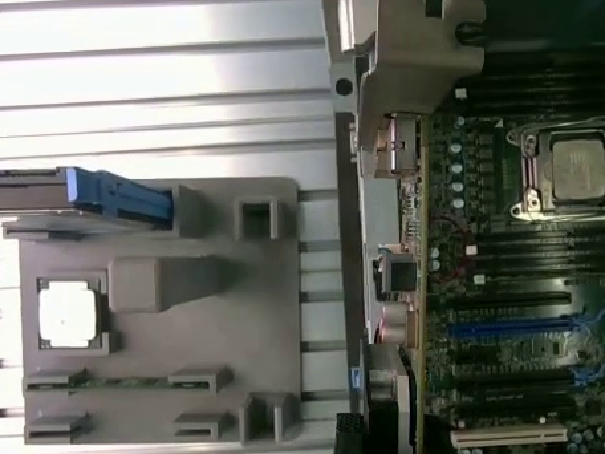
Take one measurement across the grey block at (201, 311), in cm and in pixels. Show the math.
Real span ≈ 21.7 cm
Edge pixels: (23, 313), (299, 310)
Span in the image = √((299 - 23)² + (313 - 310)²) = 276 px
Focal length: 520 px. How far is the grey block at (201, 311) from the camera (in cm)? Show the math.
Distance = focal length × real span / span in the image = 520 × 21.7 / 276 = 40.9 cm
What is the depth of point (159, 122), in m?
0.414
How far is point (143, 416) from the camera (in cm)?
41.3
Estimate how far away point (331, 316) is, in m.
0.420
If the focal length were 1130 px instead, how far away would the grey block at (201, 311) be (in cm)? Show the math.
Distance = focal length × real span / span in the image = 1130 × 21.7 / 276 = 88.8 cm
